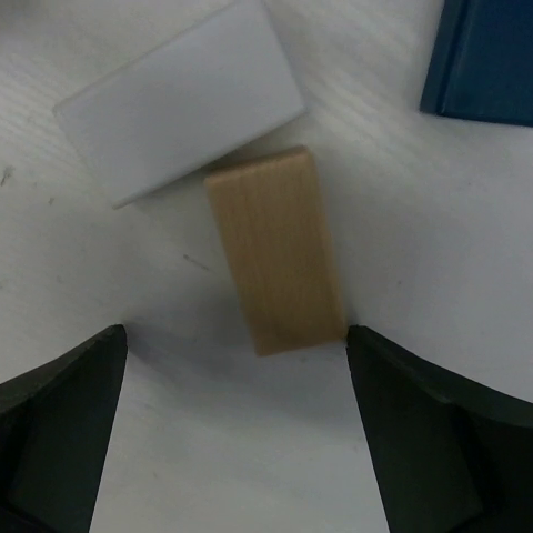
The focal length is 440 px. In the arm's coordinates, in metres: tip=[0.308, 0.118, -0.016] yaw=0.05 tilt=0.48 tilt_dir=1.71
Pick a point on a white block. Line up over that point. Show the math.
White block: at (182, 117)
Where the gripper would land: (241, 325)
Offset right in the image ≈ -0.014 m
Offset up in the image ≈ 0.069 m
Image right, in the arm's axes = (cos(yaw), sin(yaw)) = (cos(0.05), sin(0.05)) = (0.999, 0.050)
Image up, in the arm's axes = (-sin(yaw), cos(yaw)) = (-0.050, 0.999)
Move = offset right × image right + offset up × image up = -0.014 × (0.999, 0.050) + 0.069 × (-0.050, 0.999) = (-0.017, 0.068) m
New position = tip + move = (0.308, 0.118) + (-0.017, 0.068) = (0.291, 0.186) m
Length of the move = √((-0.017)² + 0.068²) = 0.070 m
Lined up before moving (within 0.02 m)? 0.070 ≥ 0.02, so no
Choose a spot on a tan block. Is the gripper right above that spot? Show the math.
Tan block: at (275, 250)
Where the gripper would land: (241, 325)
Offset right in the image ≈ 0.011 m
Offset up in the image ≈ 0.033 m
Image right, in the arm's axes = (cos(yaw), sin(yaw)) = (cos(0.05), sin(0.05)) = (0.999, 0.050)
Image up, in the arm's axes = (-sin(yaw), cos(yaw)) = (-0.050, 0.999)
Move = offset right × image right + offset up × image up = 0.011 × (0.999, 0.050) + 0.033 × (-0.050, 0.999) = (0.009, 0.034) m
New position = tip + move = (0.308, 0.118) + (0.009, 0.034) = (0.317, 0.152) m
Length of the move = √(0.009² + 0.034²) = 0.035 m
Lined up (within 0.02 m)? 0.035 ≥ 0.02, so no
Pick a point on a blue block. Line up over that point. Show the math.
Blue block: at (503, 57)
Where the gripper would land: (241, 325)
Offset right in the image ≈ 0.062 m
Offset up in the image ≈ 0.083 m
Image right, in the arm's axes = (cos(yaw), sin(yaw)) = (cos(0.05), sin(0.05)) = (0.999, 0.050)
Image up, in the arm's axes = (-sin(yaw), cos(yaw)) = (-0.050, 0.999)
Move = offset right × image right + offset up × image up = 0.062 × (0.999, 0.050) + 0.083 × (-0.050, 0.999) = (0.058, 0.086) m
New position = tip + move = (0.308, 0.118) + (0.058, 0.086) = (0.366, 0.204) m
Length of the move = √(0.058² + 0.086²) = 0.104 m
Lined up before moving (within 0.02 m)? 0.104 ≥ 0.02, so no
